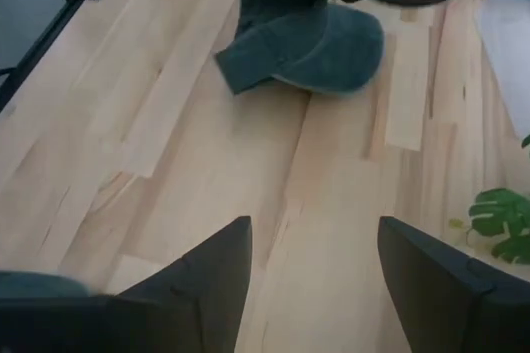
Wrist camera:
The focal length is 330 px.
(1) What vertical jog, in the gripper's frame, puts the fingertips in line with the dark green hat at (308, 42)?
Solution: Up by 6.7 centimetres.
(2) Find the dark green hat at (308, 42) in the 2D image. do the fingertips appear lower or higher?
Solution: Lower.
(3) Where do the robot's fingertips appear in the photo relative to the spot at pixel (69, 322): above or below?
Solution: Above.
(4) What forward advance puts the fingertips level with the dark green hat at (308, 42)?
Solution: 29.5 centimetres.
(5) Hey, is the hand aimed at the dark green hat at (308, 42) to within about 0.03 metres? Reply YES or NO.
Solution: NO.
